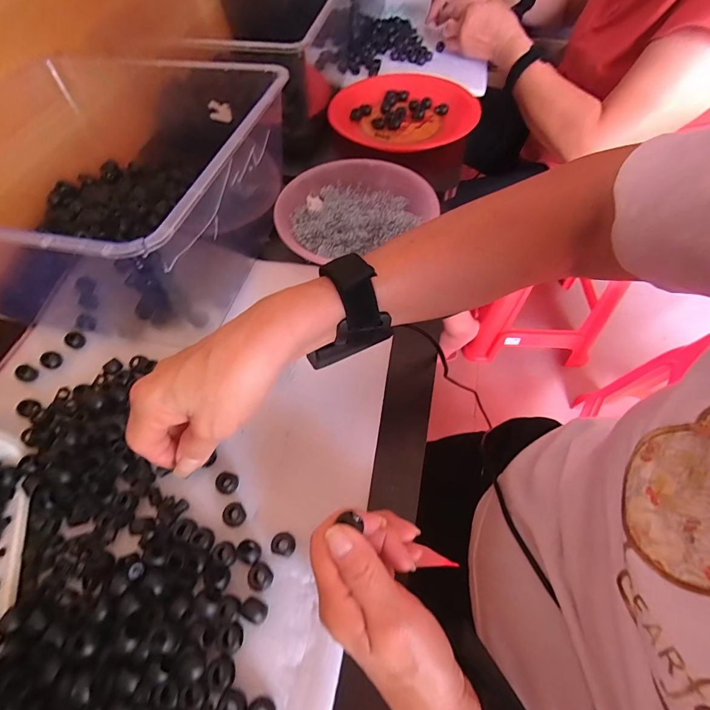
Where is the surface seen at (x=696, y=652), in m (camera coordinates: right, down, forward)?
(0.147, 0.128, 0.161)

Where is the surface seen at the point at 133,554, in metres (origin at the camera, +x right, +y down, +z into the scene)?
(-0.163, 0.147, 0.277)

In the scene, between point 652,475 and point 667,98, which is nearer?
point 652,475

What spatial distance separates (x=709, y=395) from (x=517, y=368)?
1120mm

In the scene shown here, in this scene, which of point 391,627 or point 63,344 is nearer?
point 391,627

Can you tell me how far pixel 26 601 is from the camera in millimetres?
255

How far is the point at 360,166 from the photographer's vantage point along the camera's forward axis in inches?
19.81

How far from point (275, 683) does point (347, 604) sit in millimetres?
93

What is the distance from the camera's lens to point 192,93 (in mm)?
562

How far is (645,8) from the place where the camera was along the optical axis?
0.594 m

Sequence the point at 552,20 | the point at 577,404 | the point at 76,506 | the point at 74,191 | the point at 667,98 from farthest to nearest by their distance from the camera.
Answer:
the point at 577,404 > the point at 552,20 > the point at 667,98 > the point at 74,191 > the point at 76,506

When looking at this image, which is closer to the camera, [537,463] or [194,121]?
[537,463]

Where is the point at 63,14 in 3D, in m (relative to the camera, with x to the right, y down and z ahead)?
(-0.374, -0.436, 0.482)

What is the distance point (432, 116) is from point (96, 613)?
73.1 centimetres

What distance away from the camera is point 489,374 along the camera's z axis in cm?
128.2

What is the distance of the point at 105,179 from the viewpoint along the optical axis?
0.486 meters

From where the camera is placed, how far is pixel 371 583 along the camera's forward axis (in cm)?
20.7

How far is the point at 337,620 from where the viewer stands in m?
0.208

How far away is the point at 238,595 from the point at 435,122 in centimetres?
67.1

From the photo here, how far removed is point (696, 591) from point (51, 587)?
38.9cm

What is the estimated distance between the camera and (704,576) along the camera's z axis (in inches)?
6.95

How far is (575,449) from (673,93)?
1.871 feet

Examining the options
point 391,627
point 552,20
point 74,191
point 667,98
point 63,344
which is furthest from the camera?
point 552,20
